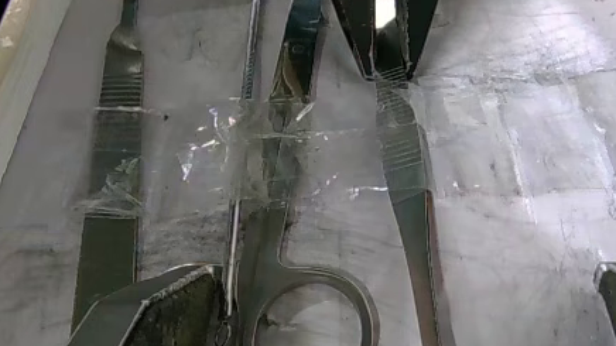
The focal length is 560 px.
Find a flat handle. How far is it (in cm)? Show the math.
Position in the image: (113, 124)
Opposite edges: (91, 152), (140, 157)
Span in the image = √((140 - 91)² + (157 - 152)²) = 49 px
Actual span ≈ 1.1 cm
Distance from the camera = focal length · actual span / span in the image = 560 · 1.1 / 49 = 12.6 cm
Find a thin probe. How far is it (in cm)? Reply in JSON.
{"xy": [238, 197], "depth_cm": 12.0}
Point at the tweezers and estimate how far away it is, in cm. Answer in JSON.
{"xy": [406, 197], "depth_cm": 11.7}
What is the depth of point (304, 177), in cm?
12.4
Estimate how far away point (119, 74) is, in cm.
13.7
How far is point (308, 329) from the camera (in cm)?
10.6
